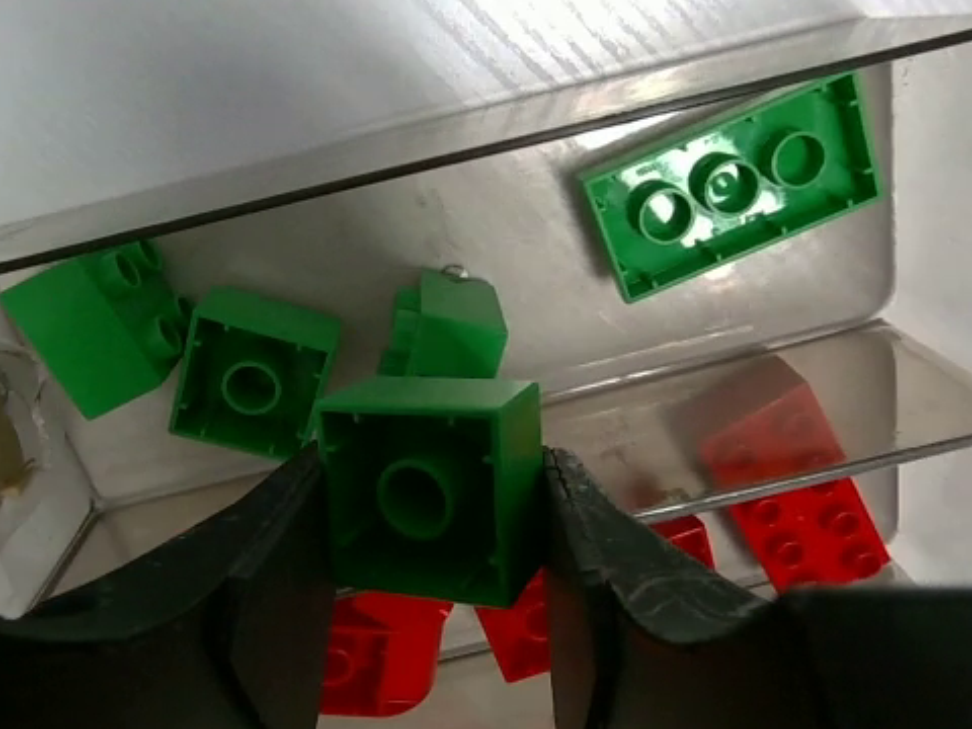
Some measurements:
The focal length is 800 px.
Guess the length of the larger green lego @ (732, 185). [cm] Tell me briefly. It measures roughly 6 centimeters.
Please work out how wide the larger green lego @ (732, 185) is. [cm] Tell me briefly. It measures about 3 centimeters.
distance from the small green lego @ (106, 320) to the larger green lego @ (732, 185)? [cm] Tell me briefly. Looks like 14 centimeters.
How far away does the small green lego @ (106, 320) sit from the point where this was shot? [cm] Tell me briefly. It's roughly 16 centimeters from the lens.
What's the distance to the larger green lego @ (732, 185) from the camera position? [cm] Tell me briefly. It's roughly 18 centimeters from the lens.
